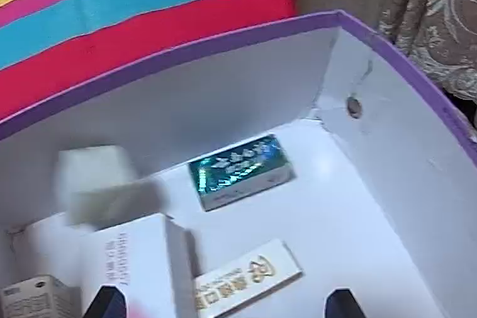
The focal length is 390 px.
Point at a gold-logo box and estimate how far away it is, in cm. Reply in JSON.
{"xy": [253, 281], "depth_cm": 25.3}
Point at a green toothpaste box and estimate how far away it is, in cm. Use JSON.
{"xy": [240, 171], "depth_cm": 28.0}
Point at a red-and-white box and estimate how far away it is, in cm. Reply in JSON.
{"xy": [33, 313], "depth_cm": 22.1}
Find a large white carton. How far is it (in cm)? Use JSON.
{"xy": [140, 284], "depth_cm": 22.4}
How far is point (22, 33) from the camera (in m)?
0.258
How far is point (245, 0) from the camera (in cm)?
25.8
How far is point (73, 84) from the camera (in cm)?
22.2
